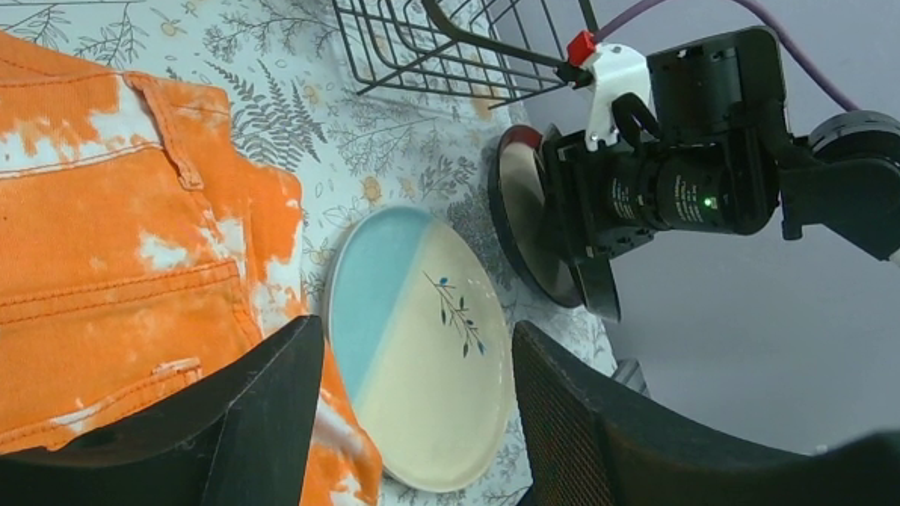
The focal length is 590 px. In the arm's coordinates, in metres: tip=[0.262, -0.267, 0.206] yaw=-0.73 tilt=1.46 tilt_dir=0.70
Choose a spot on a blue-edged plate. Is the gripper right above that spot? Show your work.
Blue-edged plate: at (416, 316)
Going straight down, the gripper lands at: (87, 432)
Gap right in the picture ≈ 0.201 m
Gap up in the picture ≈ 0.121 m
Picture right, in the arm's axes = (cos(yaw), sin(yaw)) = (cos(-0.73), sin(-0.73)) = (0.745, -0.667)
Picture up, in the arm's axes = (-sin(yaw), cos(yaw)) = (0.667, 0.745)
Move = gap right * picture right + gap up * picture up = 0.201 * (0.745, -0.667) + 0.121 * (0.667, 0.745) = (0.230, -0.044) m
Target = tip + move = (0.262, -0.267) + (0.230, -0.044) = (0.492, -0.311) m
Length of the move = sqrt(0.230^2 + (-0.044)^2) = 0.234 m
Lined up (within 0.02 m)? 0.234 >= 0.02, so no
